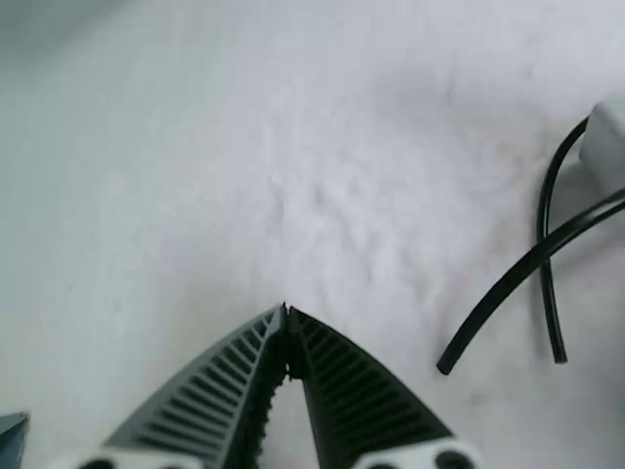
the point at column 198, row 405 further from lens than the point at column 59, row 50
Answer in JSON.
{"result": false}
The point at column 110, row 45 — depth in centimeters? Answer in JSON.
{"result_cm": 25.3}
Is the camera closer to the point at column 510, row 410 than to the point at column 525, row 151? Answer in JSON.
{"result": true}
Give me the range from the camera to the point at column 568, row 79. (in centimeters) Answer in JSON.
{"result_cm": 15.8}
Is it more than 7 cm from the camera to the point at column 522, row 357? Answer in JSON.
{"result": true}
